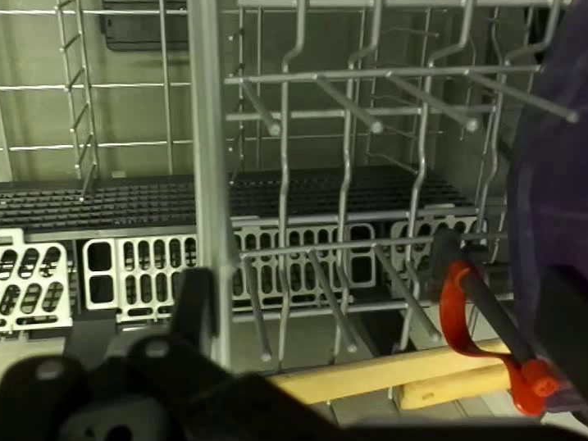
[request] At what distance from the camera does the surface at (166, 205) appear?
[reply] about 51.9 centimeters
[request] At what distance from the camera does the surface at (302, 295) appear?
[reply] about 50.7 centimeters
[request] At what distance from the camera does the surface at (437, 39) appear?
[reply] about 66.0 centimeters
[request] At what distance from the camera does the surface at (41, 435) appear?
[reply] about 8.8 centimeters
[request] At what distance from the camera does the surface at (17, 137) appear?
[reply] about 60.8 centimeters
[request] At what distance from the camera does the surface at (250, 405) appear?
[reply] about 9.0 centimeters
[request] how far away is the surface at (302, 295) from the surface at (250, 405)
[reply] about 41.9 centimeters
